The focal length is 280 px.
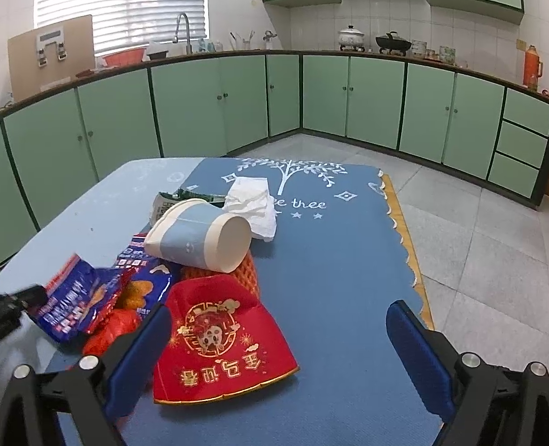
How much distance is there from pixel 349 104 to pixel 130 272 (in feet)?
7.24

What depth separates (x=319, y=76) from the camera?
6.863 ft

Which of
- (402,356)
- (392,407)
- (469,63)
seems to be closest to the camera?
(402,356)

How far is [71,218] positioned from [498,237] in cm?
166.7

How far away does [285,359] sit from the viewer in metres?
0.17

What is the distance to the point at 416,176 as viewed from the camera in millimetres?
1666

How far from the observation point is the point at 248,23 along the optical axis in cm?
215.1

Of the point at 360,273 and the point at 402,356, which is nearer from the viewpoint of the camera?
the point at 402,356

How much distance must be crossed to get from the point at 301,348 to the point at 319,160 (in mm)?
1818

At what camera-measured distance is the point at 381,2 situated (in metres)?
1.79

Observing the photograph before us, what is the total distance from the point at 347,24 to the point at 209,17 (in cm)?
131.9

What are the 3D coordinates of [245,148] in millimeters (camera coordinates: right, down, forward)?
(-224, -573, 2075)

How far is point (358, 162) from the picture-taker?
73.87 inches

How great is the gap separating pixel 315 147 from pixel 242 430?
2177mm

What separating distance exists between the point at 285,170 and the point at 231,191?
6.90 inches

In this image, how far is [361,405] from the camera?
0.500 ft

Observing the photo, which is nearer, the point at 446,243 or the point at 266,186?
the point at 266,186

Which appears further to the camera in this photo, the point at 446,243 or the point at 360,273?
the point at 446,243

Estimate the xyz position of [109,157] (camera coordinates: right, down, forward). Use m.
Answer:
(-0.931, -0.371, 1.322)

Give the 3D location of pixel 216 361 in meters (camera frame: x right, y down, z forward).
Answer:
(-0.037, 0.088, 0.157)

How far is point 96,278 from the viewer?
221 mm

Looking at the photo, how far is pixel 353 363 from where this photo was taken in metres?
0.18

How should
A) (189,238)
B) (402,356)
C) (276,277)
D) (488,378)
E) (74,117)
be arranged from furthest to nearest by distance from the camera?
(74,117) > (276,277) > (189,238) > (402,356) > (488,378)
